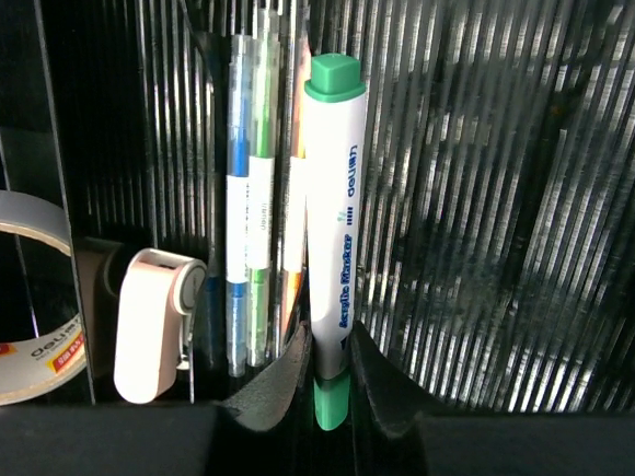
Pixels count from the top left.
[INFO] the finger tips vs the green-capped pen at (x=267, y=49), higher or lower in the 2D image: Lower
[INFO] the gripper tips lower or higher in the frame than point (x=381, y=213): Lower
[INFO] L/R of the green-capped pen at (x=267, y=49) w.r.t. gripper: Left
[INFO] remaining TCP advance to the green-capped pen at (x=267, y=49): 82 mm
